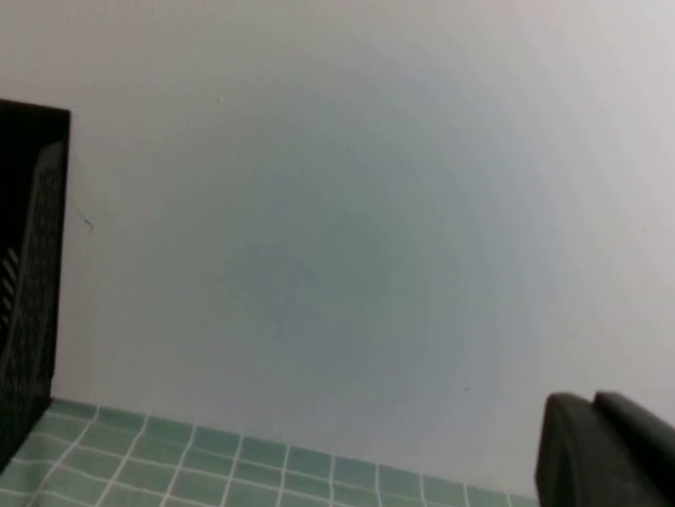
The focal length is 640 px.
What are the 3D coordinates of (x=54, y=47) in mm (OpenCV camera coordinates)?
(-224, -175, 523)

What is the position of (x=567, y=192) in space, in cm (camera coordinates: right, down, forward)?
(20.7, -6.1, 55.7)

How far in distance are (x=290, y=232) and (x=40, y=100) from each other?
235mm

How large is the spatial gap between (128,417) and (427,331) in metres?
0.304

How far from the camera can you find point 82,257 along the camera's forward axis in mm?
582

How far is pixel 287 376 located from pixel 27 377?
228mm

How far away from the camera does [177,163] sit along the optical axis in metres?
0.553

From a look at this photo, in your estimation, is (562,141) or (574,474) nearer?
(574,474)

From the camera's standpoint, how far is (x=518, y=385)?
2.041ft

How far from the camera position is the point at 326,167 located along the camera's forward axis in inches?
21.73

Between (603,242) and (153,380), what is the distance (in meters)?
0.441

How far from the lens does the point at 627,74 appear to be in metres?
0.524

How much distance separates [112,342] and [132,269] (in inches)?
3.10

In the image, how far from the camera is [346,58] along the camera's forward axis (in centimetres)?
52.2

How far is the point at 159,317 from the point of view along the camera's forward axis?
1.977ft

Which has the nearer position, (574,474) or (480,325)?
(574,474)

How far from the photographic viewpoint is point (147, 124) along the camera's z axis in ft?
1.780

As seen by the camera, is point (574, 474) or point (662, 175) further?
point (662, 175)

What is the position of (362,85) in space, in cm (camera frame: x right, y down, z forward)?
(2.7, -14.7, 52.9)

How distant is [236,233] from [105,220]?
0.381ft

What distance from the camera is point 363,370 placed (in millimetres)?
619
